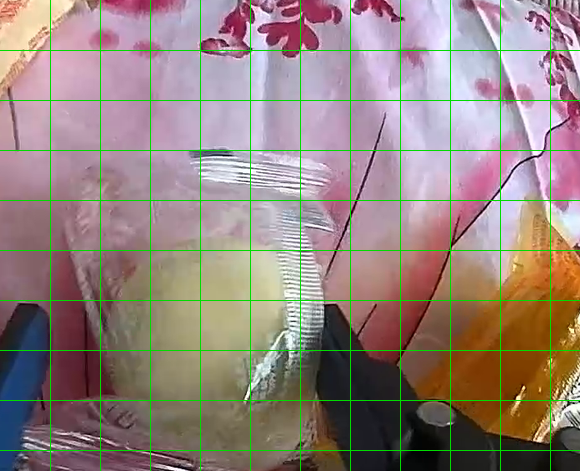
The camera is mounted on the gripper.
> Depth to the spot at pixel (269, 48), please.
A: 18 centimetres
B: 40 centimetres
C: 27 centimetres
A: 18 centimetres
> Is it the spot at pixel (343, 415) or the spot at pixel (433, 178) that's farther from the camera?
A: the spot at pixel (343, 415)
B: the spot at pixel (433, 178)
B: the spot at pixel (433, 178)
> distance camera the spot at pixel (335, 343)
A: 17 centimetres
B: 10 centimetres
B: 10 centimetres
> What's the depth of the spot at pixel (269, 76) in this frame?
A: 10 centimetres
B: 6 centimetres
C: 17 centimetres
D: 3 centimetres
C: 17 centimetres
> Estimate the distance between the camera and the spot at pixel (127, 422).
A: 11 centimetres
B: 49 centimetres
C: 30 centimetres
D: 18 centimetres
A: 11 centimetres
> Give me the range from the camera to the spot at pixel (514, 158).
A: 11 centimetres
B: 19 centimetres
B: 19 centimetres
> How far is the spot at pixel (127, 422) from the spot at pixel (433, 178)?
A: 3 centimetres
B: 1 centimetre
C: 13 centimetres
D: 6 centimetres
C: 13 centimetres
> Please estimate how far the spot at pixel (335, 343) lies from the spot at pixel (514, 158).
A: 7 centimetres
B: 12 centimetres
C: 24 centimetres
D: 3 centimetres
B: 12 centimetres
